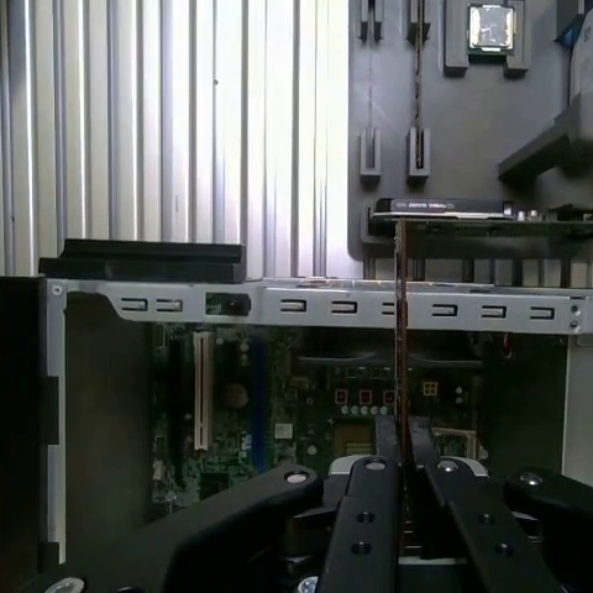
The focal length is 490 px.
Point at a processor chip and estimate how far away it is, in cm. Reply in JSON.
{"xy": [492, 21], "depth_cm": 35.8}
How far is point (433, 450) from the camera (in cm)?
13.6
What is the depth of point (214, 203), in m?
0.374
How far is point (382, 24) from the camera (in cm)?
36.2
